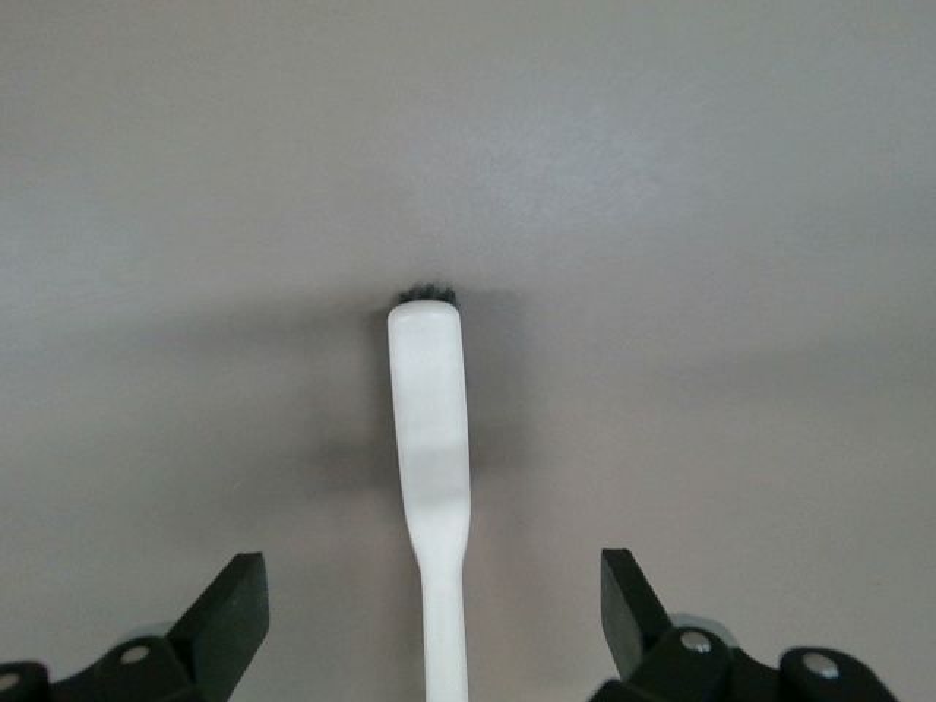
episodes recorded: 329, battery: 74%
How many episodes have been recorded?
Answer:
329 episodes
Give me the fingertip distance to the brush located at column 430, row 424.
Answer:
14.9 cm
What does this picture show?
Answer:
It shows a white brush on a bare grey surface, between the two open black fingers of a gripper.
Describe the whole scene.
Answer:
A white brush with dark bristles lies on a plain grey surface, its handle running out of the bottom of the picture. Two black gripper fingers reach in from the lower left and lower right, on either side of the handle. Soft shadows fall on the surface around the brush.
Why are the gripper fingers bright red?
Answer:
They aren't red; they're black.
